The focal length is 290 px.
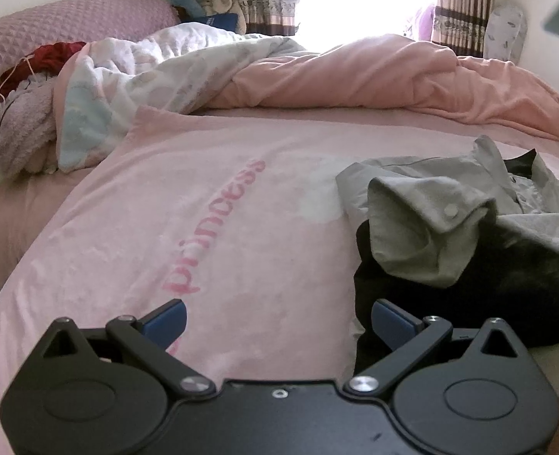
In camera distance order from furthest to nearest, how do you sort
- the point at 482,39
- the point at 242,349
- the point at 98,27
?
the point at 482,39 → the point at 98,27 → the point at 242,349

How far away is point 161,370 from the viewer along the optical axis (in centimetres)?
6.3

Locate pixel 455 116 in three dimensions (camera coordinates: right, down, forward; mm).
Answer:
(408, -261, 547)

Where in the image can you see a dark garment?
(466, 289)

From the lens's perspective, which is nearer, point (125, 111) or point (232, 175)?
point (232, 175)

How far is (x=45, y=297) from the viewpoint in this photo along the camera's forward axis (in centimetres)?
21.8

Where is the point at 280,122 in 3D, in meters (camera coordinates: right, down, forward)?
(0.002, -0.191, 0.503)

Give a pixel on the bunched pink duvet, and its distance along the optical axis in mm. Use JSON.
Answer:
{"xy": [370, 79], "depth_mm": 532}

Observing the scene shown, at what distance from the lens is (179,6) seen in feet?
4.930

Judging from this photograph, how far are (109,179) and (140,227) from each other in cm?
14.7

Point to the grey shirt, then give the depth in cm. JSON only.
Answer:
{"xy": [421, 196], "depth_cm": 19.0}

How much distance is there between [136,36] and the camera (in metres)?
1.041

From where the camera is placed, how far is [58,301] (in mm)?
216

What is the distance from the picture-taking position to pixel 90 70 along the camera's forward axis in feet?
1.527

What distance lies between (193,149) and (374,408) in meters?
0.429

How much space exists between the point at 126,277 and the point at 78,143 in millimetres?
370

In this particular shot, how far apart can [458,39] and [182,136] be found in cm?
237.1

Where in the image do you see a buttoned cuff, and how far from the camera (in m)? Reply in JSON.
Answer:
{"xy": [451, 211], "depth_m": 0.174}

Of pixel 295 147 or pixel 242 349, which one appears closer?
pixel 242 349

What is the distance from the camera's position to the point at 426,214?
179 millimetres

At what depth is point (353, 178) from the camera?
30.8 cm
